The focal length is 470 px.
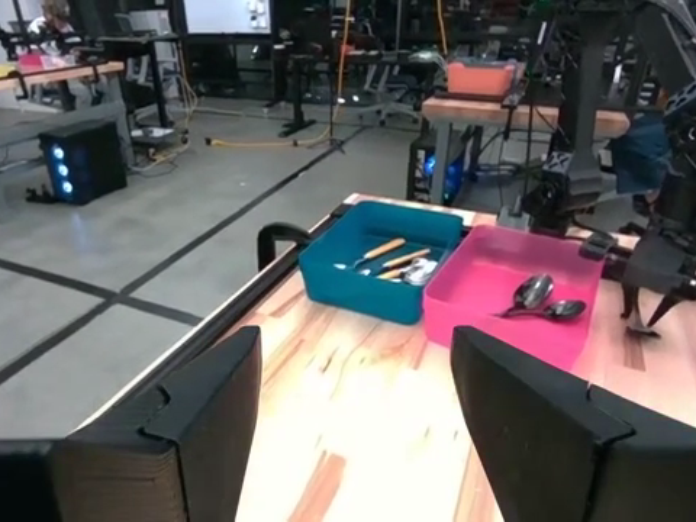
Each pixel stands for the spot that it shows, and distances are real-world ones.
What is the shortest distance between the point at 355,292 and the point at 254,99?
5.715 m

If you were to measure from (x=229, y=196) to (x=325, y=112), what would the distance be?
2.452m

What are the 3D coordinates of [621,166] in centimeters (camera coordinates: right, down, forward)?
(120.8, -42.2, 216.8)

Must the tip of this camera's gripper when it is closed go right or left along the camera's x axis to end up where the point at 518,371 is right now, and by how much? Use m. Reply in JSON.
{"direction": "right", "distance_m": 0.027}

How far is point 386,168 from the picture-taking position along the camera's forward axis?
3.763m

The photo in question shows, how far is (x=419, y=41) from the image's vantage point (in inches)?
171.18

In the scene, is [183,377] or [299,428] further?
[299,428]

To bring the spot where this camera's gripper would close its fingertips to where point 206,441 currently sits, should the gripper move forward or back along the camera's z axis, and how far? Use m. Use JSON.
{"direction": "back", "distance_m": 0.042}

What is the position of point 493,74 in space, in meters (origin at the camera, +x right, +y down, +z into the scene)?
(0.596, -0.768, 1.982)

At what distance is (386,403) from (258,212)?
262.6 centimetres

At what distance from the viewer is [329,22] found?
12.051 ft

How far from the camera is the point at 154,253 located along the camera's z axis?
252.2cm

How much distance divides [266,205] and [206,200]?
17.22 inches

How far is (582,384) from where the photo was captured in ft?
0.254

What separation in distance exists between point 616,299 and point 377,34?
3951 millimetres

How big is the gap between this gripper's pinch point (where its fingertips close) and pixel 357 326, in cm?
51.6

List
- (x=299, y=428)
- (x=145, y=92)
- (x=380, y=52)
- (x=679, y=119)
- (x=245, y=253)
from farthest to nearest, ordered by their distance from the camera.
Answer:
1. (x=145, y=92)
2. (x=380, y=52)
3. (x=245, y=253)
4. (x=679, y=119)
5. (x=299, y=428)

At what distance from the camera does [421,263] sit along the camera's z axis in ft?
2.439

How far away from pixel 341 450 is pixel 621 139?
2174mm

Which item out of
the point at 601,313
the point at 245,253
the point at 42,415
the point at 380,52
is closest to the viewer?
the point at 601,313

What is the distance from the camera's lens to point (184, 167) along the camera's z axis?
3.817 m

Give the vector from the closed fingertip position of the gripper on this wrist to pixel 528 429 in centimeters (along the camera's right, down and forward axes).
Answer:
(2.7, 0.7, -3.3)

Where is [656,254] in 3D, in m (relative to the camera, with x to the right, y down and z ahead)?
(0.373, -0.008, 0.596)

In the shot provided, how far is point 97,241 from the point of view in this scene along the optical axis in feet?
8.664

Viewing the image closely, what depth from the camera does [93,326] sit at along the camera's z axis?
1.936 meters

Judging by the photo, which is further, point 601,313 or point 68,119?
point 68,119
